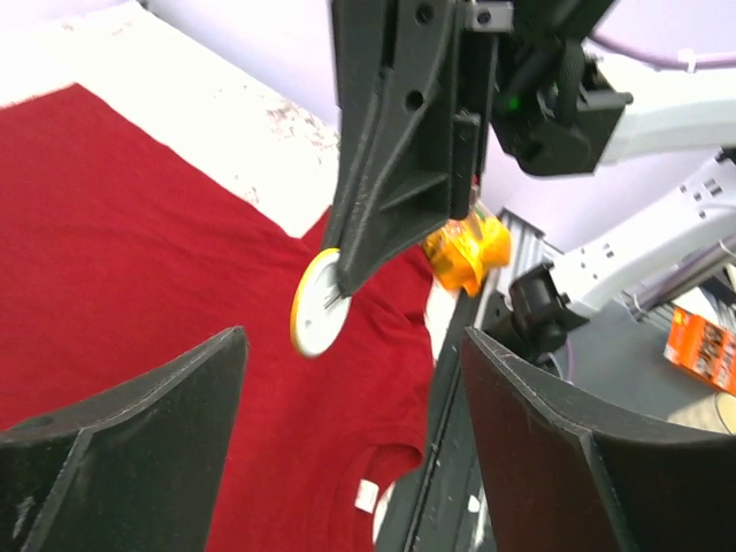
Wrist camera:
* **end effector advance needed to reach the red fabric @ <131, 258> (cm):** 24.7
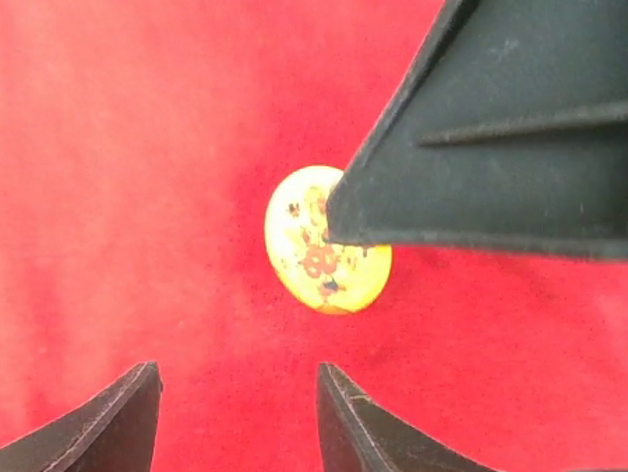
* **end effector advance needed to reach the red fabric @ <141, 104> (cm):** 12.1
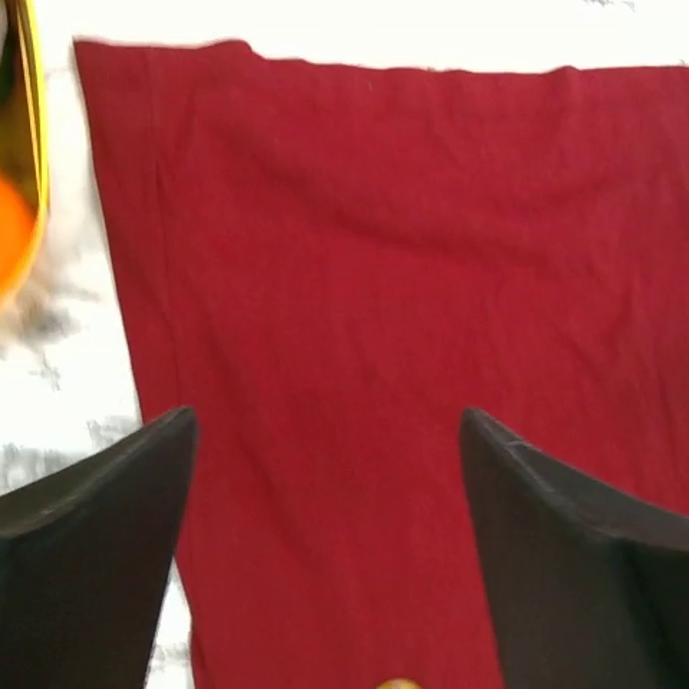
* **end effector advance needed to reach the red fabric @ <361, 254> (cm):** 19.2
